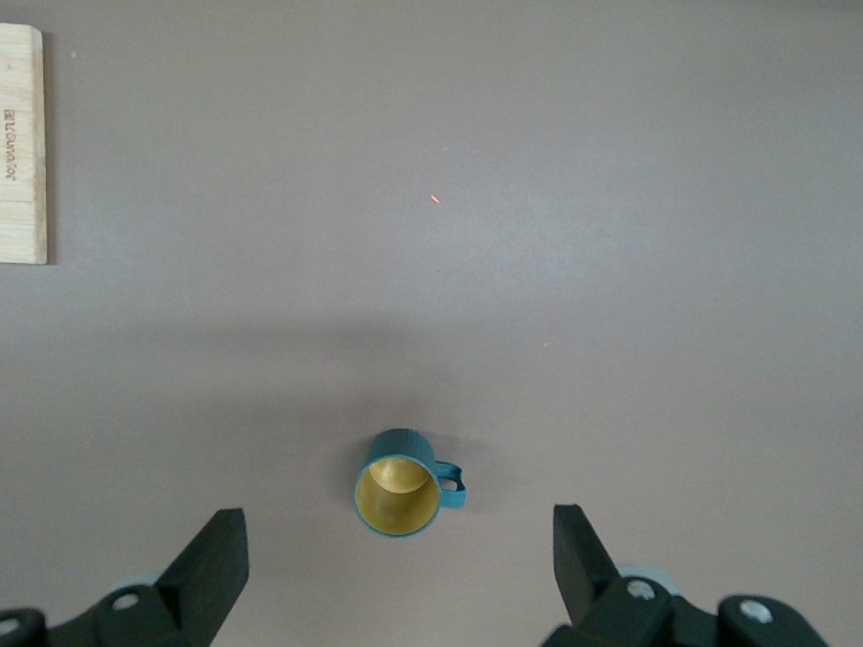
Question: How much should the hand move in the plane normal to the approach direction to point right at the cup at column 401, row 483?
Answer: Left: 0.9 in, down: 6.3 in.

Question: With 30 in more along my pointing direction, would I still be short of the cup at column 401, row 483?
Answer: Nope.

